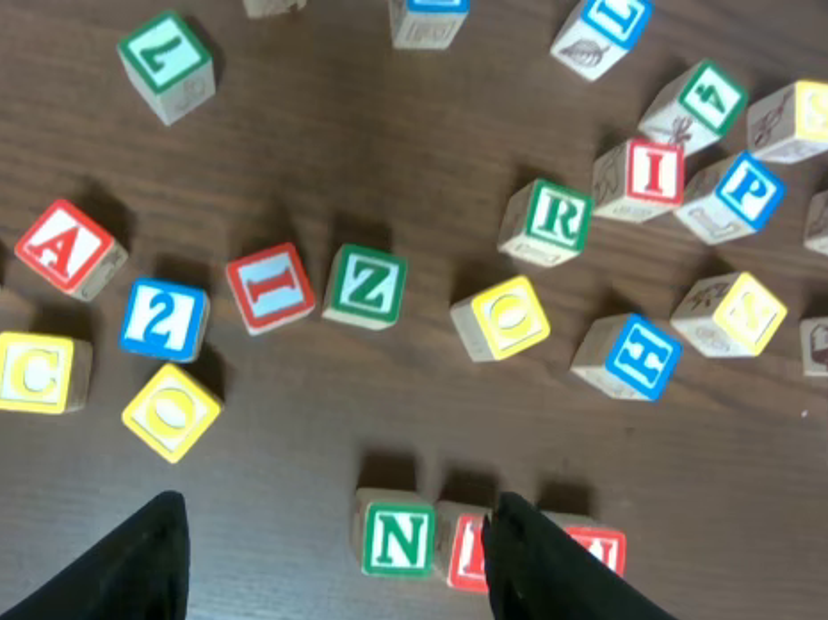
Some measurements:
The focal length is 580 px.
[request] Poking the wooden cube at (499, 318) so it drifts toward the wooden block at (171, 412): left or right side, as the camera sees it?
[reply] Right.
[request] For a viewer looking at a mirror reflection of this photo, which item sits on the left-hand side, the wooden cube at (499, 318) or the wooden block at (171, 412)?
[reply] The wooden cube.
